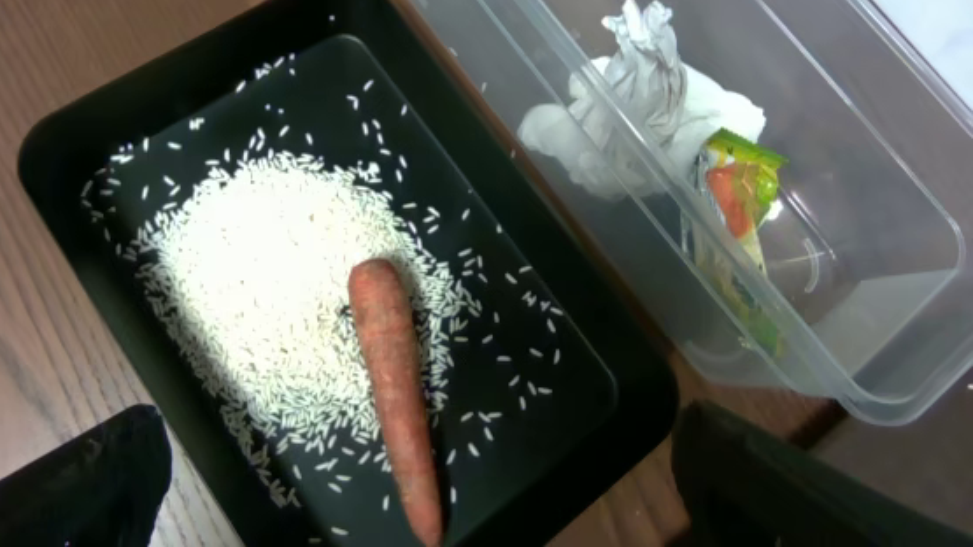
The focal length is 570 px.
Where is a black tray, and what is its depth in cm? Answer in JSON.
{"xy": [570, 442], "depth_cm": 27.7}
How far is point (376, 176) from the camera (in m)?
0.300
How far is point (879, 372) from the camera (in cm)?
21.8
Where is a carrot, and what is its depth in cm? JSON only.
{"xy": [379, 298], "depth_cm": 25.7}
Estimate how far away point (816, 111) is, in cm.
31.2
